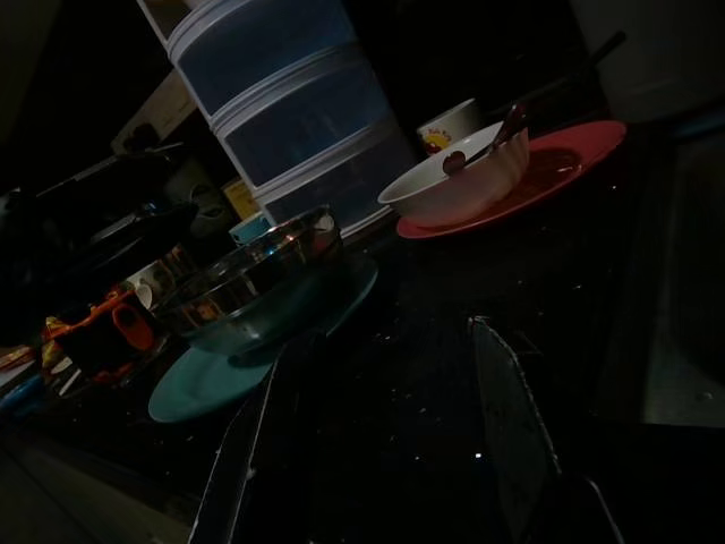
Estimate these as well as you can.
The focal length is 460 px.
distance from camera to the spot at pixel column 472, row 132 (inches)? Approx. 22.8 in.
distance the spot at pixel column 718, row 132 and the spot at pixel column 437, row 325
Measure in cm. Approx. 32.0 cm.
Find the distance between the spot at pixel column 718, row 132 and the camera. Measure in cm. Approx. 38.7 cm.
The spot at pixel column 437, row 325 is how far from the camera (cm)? Approx. 26.9 cm.
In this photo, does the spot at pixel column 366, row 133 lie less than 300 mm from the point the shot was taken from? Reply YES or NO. NO.
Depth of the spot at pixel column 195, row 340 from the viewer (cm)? Approx. 33.4 cm.
